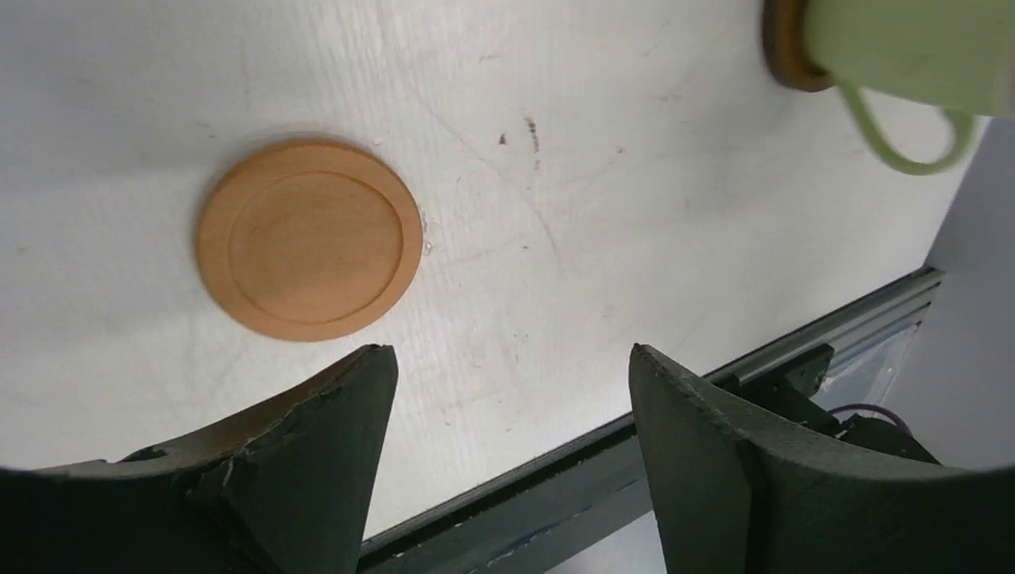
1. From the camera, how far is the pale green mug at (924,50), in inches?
Maybe 9.1in.
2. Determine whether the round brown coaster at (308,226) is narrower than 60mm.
no
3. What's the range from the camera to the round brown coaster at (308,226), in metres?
0.211m.
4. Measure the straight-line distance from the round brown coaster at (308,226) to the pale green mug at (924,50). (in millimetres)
Estimated: 283mm.
